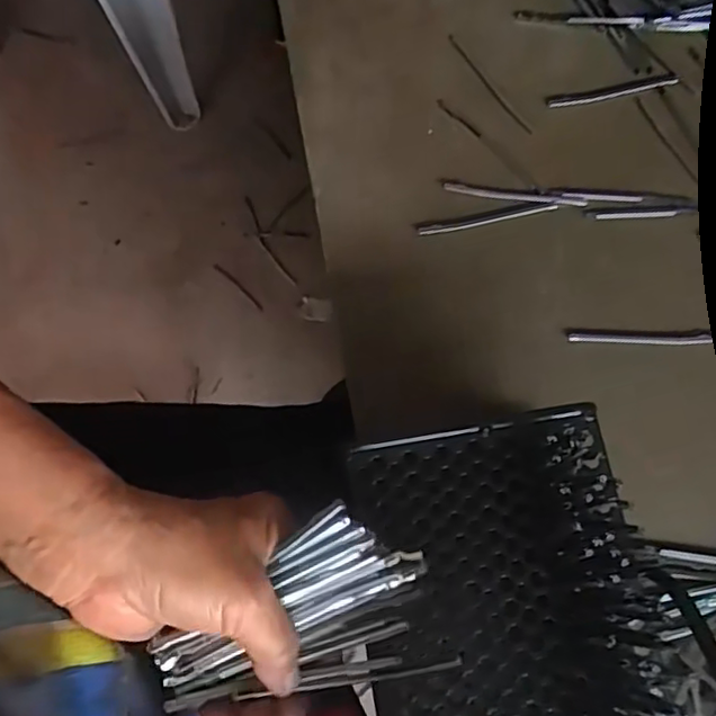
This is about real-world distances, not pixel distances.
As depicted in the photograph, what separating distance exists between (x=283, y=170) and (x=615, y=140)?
2.113 ft

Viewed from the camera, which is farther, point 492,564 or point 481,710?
point 481,710

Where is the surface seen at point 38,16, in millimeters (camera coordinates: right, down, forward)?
(-517, -553, 1102)

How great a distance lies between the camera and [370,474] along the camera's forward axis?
1.197ft

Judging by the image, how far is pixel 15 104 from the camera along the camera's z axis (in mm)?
1117

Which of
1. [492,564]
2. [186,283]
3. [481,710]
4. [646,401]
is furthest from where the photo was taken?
[186,283]

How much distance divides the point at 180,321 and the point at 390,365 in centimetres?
60.1

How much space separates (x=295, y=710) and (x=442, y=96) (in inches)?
17.33

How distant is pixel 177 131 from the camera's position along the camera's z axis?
1113 millimetres

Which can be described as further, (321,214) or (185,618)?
(321,214)

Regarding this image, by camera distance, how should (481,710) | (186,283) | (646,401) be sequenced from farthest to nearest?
(186,283)
(646,401)
(481,710)

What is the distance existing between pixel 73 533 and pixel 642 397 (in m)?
0.37

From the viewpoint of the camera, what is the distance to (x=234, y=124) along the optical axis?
1.10 meters

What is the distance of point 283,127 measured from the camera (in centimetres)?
108.3

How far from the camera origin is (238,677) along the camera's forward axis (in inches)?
12.04

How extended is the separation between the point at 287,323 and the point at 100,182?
0.39 metres

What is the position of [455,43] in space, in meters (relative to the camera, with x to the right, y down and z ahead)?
(0.080, -0.257, 0.556)

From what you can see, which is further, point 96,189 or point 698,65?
point 96,189

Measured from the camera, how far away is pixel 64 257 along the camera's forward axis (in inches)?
41.15

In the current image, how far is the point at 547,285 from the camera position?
49.3cm

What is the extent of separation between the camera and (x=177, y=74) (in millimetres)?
1026

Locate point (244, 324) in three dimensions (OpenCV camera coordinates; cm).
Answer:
(-16.7, -4.9, 100.3)

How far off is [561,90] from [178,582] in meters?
0.47
